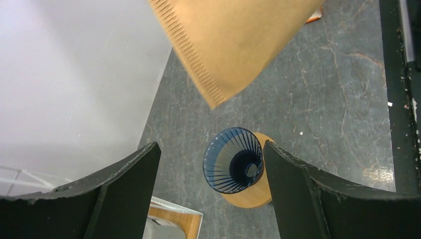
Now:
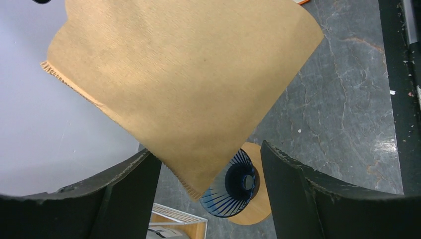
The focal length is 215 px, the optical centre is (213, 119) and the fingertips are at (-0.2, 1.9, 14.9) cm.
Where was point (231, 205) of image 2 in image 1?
[231, 185]
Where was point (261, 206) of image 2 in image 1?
[263, 189]
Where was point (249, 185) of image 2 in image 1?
[251, 173]
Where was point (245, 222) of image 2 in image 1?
[244, 204]
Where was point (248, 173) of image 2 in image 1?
[254, 162]
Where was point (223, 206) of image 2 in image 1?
[223, 184]
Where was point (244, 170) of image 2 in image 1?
[250, 158]
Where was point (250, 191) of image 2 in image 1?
[252, 177]
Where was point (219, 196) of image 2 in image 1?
[222, 174]
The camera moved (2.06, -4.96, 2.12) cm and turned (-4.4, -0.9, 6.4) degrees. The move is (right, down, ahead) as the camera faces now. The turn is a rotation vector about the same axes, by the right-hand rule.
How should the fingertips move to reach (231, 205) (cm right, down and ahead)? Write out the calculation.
In image 1: (231, 185)
Lens distortion: small
Without the rotation = (231, 185) rotated by (4.4, 0.9, -6.4) degrees = (240, 165)
Disparity in y = 165 - 205 = -40 px
Pixels from centre = 165 - 119 = 46 px
Depth = (focal length × move down - pixels from centre × move ahead) / disparity = (215 × (-4.96) - 46 × 2.12) / (-40) = (-1066.4 - 97.52) / (-40) = -1163.92 / (-40) = 29.1 cm
Right of the camera = (x - centre x) × depth / focal length = (231 - 213) × 29.1 / 215 = 2.4 cm
Down from the camera = (y - centre y) × depth / focal length = (205 - 119) × 29.1 / 215 = 11.6 cm
From the fingertips = (right, down, depth) - fingertips = (2.4, 11.6, 29.1) - (-0.2, 1.9, 14.9) = (2.6, 9.7, 14.2) cm
Between the fingers? no
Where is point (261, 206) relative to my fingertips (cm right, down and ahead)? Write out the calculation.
In image 1: (263, 189)
Lens distortion: small
Without the rotation = (263, 189) rotated by (4.4, 0.9, -6.4) degrees = (272, 165)
Disparity in y = 165 - 206 = -41 px
Pixels from centre = 165 - 119 = 46 px
Depth = (focal length × move down - pixels from centre × move ahead) / disparity = (215 × (-4.96) - 46 × 2.12) / (-41) = (-1066.4 - 97.52) / (-41) = -1163.92 / (-41) = 28.4 cm
Right of the camera = (x - centre x) × depth / focal length = (261 - 213) × 28.4 / 215 = 6.3 cm
Down from the camera = (y - centre y) × depth / focal length = (206 - 119) × 28.4 / 215 = 11.5 cm
From the fingertips = (right, down, depth) - fingertips = (6.3, 11.5, 28.4) - (-0.2, 1.9, 14.9) = (6.5, 9.6, 13.5) cm
Between the fingers? no
